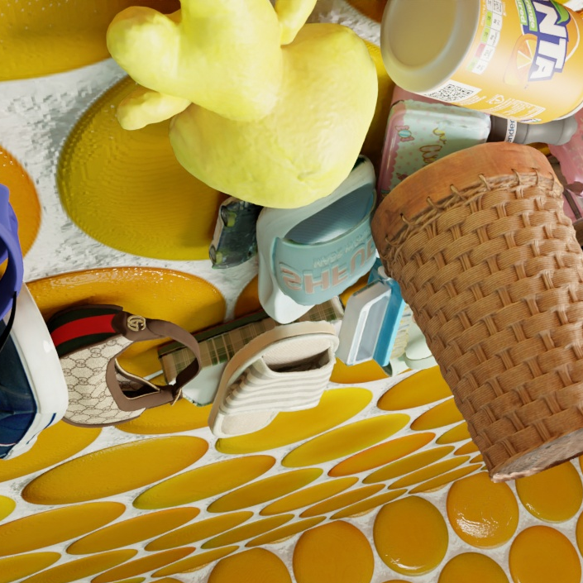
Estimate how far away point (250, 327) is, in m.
0.82
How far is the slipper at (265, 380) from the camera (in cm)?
83.6
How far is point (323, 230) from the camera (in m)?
0.60
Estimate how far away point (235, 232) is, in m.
0.60
